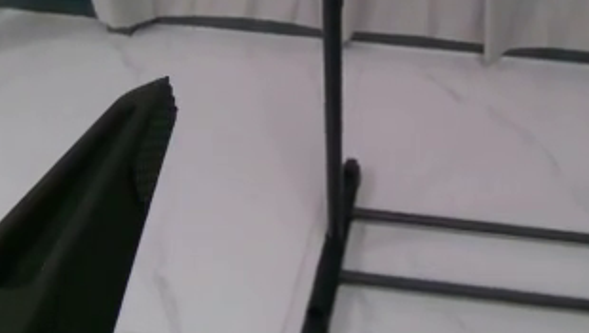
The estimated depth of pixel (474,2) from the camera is 145.5 centimetres.
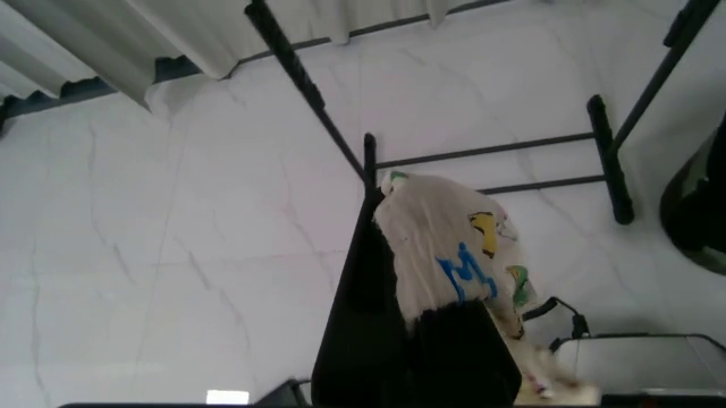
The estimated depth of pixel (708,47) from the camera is 110.7 centimetres.
